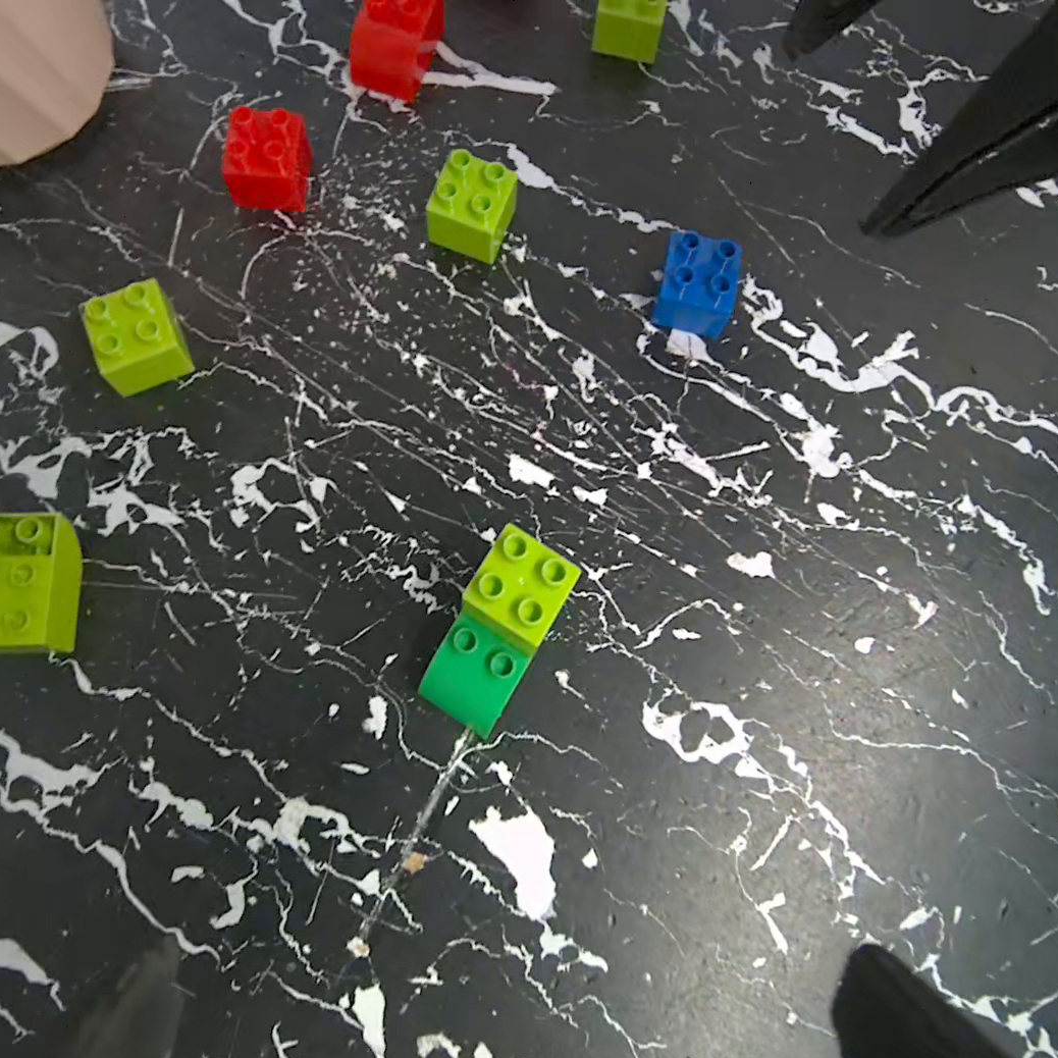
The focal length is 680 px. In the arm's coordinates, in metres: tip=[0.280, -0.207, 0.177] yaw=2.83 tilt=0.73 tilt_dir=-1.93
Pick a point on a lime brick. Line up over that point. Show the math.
Lime brick: pixel (522, 582)
Going straight down, the gripper lands at: (492, 866)
Offset right in the image ~ 0.009 m
Offset up in the image ~ 0.091 m
Image right, in the arm's axes = (cos(yaw), sin(yaw)) = (cos(2.83), sin(2.83)) = (-0.952, 0.307)
Image up, in the arm's axes = (-sin(yaw), cos(yaw)) = (-0.307, -0.952)
Move = offset right * image right + offset up * image up = 0.009 * (-0.952, 0.307) + 0.091 * (-0.307, -0.952) = (-0.037, -0.084) m
New position = tip + move = (0.280, -0.207) + (-0.037, -0.084) = (0.243, -0.291) m
Length of the move = sqrt((-0.037)**2 + (-0.084)**2) = 0.092 m
Lined up already (within 0.02 m)? 0.092 >= 0.02, so no
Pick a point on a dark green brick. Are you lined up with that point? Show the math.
Dark green brick: pixel (471, 679)
Going straight down, the gripper lands at: (492, 866)
Offset right in the image ~ -0.009 m
Offset up in the image ~ 0.062 m
Image right, in the arm's axes = (cos(yaw), sin(yaw)) = (cos(2.83), sin(2.83)) = (-0.952, 0.307)
Image up, in the arm's axes = (-sin(yaw), cos(yaw)) = (-0.307, -0.952)
Move = offset right * image right + offset up * image up = -0.009 * (-0.952, 0.307) + 0.062 * (-0.307, -0.952) = (-0.010, -0.062) m
New position = tip + move = (0.280, -0.207) + (-0.010, -0.062) = (0.270, -0.269) m
Length of the move = sqrt((-0.010)**2 + (-0.062)**2) = 0.063 m
Lined up (within 0.02 m)? 0.063 >= 0.02, so no
